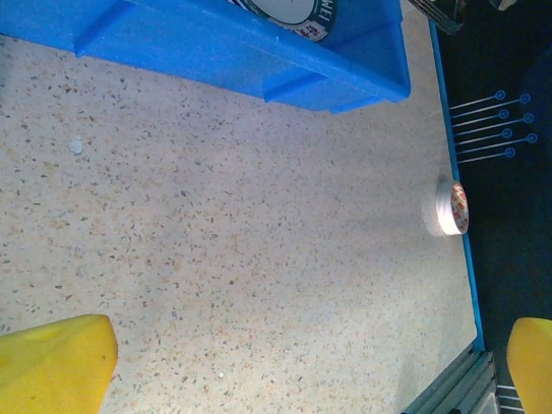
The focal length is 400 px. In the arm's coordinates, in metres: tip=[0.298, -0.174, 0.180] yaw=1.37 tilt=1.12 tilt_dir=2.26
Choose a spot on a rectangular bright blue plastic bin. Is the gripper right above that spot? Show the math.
Rectangular bright blue plastic bin: pixel (88, 2)
Spot straight below the gripper: (40, 322)
Offset right in the picture ≈ -0.029 m, after correcting for the viewing angle (in raw pixels, the point is right of the landing spot)
Offset up in the picture ≈ 0.135 m
Picture right, in the arm's axes = (cos(yaw), sin(yaw)) = (cos(1.37), sin(1.37)) = (0.199, 0.980)
Picture up, in the arm's axes = (-sin(yaw), cos(yaw)) = (-0.980, 0.199)
Move = offset right × picture right + offset up × picture up = -0.029 × (0.199, 0.980) + 0.135 × (-0.980, 0.199) = (-0.138, -0.002) m
Goal = tip + move = (0.298, -0.174) + (-0.138, -0.002) = (0.160, -0.176) m
Distance to move = √((-0.138)² + (-0.002)²) = 0.138 m
Lined up (within 0.02 m)? 0.138 ≥ 0.02, so no
